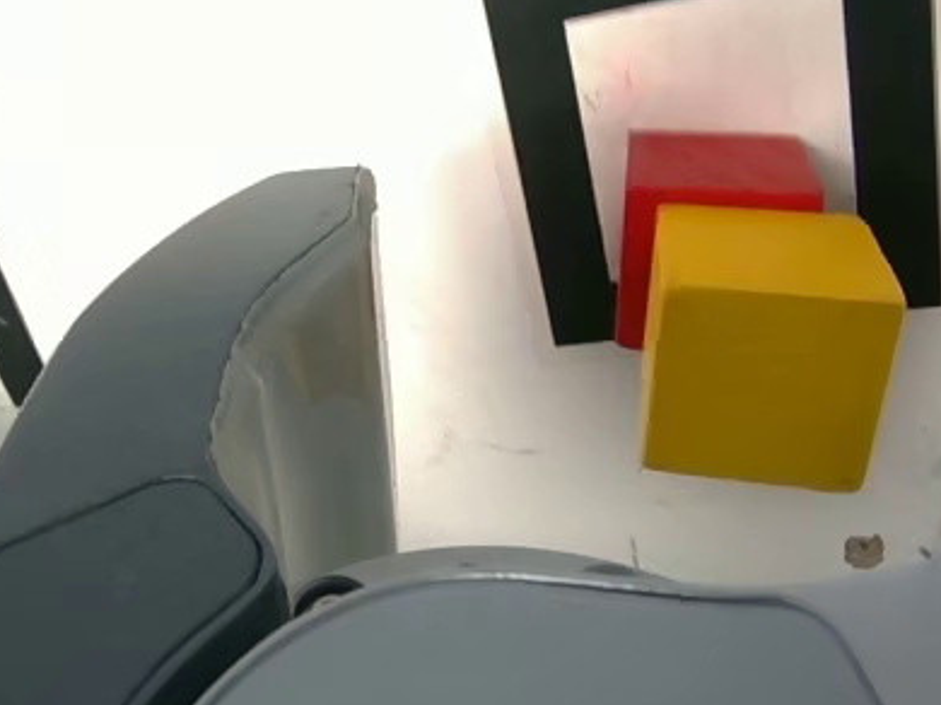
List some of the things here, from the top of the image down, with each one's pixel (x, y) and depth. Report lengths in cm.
- red cube: [725, 170]; 20.7 cm
- yellow cube: [773, 334]; 16.6 cm

